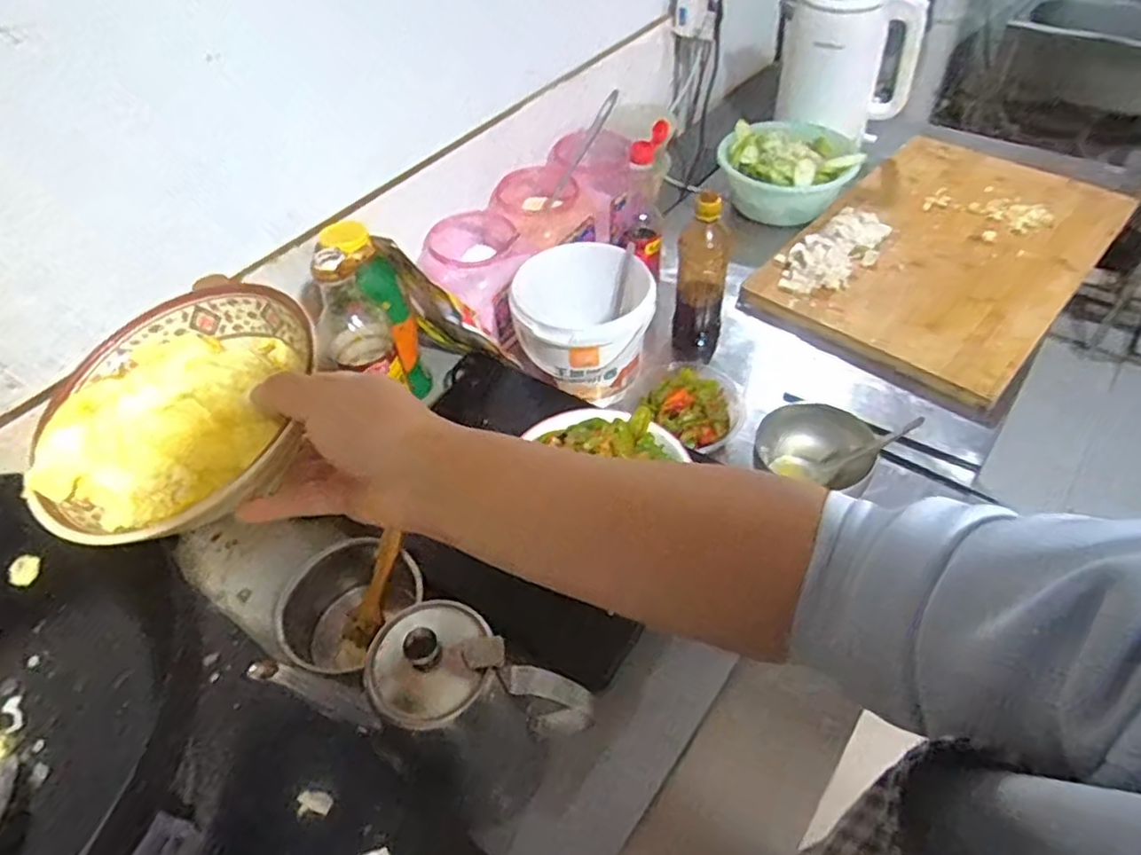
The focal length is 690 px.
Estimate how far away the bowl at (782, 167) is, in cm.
113.9
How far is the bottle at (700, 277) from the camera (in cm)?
88.0
